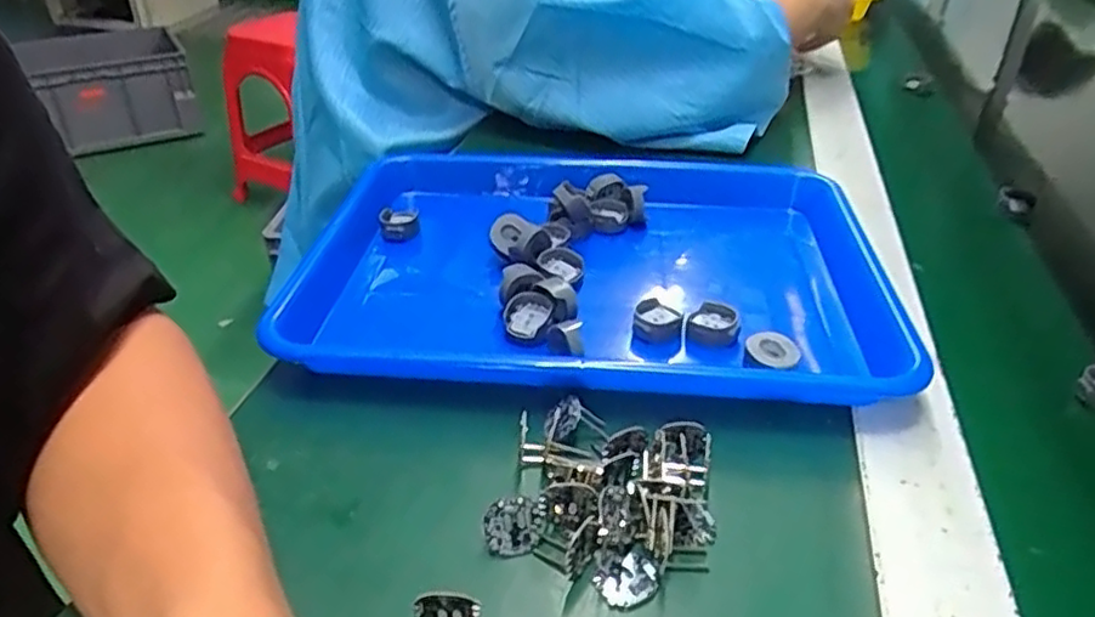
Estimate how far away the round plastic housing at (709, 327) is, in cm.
42.6
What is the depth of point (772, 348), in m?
0.396
